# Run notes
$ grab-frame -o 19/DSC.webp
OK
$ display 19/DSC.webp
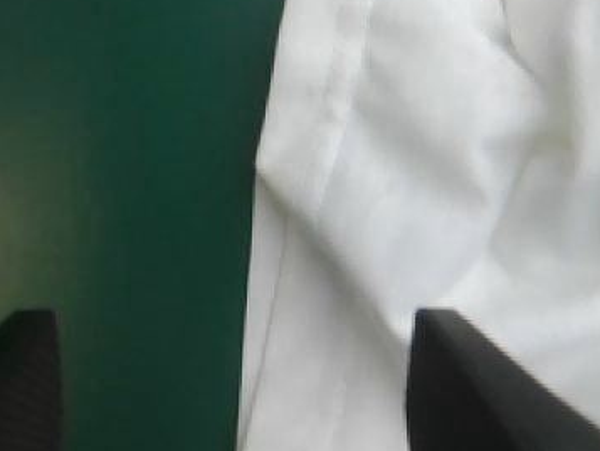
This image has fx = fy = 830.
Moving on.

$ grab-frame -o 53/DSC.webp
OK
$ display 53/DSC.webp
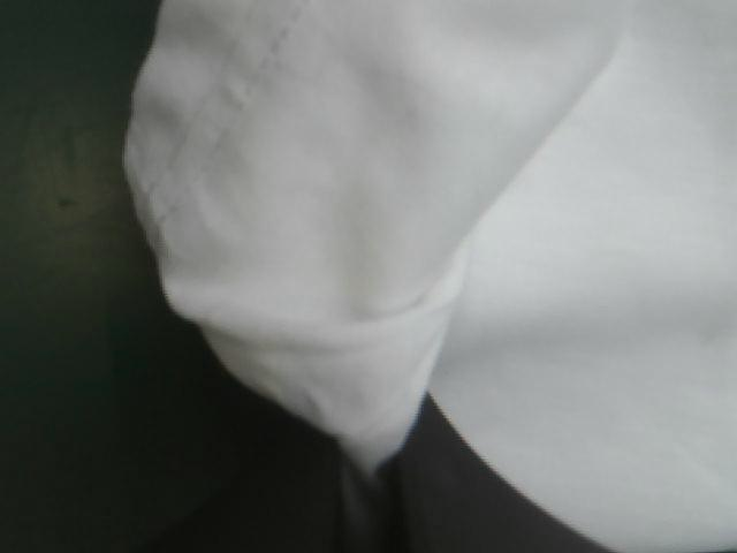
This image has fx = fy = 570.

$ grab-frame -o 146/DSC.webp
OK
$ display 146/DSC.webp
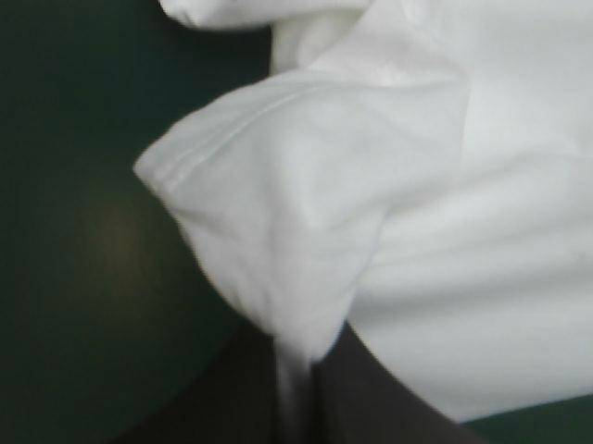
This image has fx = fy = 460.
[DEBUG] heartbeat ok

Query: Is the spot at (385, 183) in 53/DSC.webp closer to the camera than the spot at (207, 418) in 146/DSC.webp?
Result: no
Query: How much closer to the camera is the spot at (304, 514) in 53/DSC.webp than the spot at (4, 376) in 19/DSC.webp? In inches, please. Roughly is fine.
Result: 1
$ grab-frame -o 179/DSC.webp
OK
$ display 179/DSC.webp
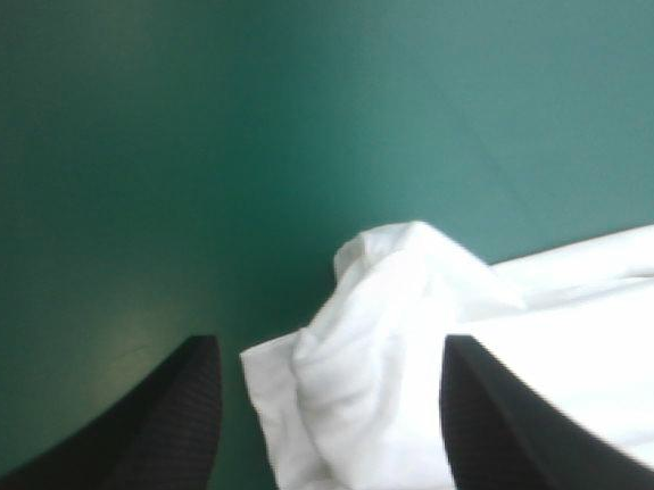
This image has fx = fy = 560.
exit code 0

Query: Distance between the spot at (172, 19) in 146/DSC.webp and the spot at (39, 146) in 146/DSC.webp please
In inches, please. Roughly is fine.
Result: 3
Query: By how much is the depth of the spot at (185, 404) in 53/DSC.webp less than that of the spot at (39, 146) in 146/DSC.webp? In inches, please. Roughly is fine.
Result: 4
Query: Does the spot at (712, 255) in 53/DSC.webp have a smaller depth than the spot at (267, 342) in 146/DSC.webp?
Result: no
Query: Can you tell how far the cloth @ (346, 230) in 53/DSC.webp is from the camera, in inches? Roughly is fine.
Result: 4
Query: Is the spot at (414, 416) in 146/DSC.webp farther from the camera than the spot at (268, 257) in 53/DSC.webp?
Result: no
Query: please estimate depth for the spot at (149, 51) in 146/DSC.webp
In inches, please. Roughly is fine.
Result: 8
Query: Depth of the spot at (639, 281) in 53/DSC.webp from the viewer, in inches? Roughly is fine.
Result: 5
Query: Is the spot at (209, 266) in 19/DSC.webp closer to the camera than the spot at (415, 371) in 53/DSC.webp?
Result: no
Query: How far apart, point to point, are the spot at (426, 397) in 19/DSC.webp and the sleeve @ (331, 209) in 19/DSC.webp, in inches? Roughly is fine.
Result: 5
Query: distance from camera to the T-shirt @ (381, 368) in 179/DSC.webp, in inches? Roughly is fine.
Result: 9
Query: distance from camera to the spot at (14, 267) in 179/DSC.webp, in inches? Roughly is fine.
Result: 10
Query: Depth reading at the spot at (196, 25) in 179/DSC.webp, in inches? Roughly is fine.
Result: 10
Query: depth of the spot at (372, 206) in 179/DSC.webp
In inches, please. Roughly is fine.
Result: 10
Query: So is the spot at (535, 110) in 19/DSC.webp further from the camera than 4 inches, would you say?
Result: yes
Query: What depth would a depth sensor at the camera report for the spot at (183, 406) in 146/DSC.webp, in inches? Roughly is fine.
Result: 3
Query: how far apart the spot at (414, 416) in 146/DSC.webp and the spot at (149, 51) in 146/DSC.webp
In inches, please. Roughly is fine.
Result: 8
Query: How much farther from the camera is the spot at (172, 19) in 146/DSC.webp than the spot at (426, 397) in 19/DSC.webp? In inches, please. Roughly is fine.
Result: 4
